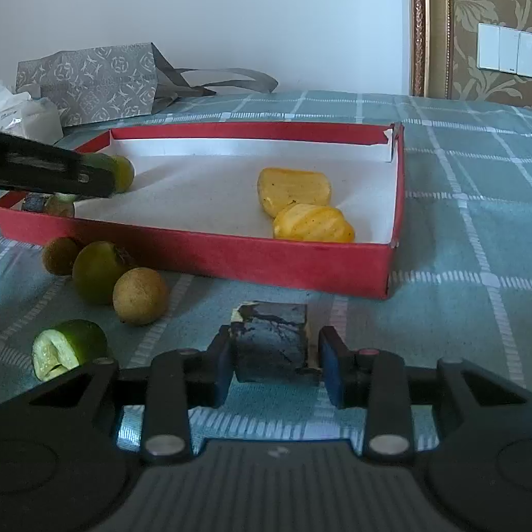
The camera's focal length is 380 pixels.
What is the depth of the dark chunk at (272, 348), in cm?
14.1
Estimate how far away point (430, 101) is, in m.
0.571
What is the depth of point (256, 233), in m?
0.259
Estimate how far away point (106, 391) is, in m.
0.074
